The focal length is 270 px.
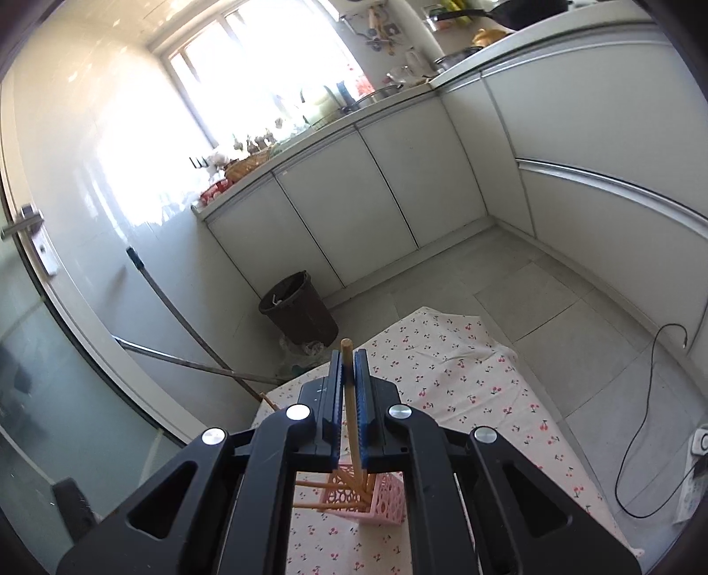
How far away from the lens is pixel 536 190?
0.703m

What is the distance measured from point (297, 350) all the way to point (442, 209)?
0.917 meters

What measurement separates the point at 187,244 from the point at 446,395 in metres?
1.055

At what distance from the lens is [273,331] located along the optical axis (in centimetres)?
129.4

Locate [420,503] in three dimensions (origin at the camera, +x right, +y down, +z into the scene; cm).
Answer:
(1.6, 4.7, 4.6)

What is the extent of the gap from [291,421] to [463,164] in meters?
1.299

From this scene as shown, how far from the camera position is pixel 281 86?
1342mm

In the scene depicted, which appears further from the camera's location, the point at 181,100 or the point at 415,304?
the point at 181,100

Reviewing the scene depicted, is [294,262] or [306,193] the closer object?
[306,193]

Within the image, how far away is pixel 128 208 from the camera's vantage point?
68.9 cm

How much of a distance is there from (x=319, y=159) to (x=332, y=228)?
0.316 metres

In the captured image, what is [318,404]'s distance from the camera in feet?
0.284

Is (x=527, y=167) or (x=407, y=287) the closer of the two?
(x=527, y=167)

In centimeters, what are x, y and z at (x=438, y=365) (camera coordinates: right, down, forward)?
(16.2, 13.4, 46.8)

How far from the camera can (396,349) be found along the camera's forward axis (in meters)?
0.566

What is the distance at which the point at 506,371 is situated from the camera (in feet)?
1.274

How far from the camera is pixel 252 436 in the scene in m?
0.075
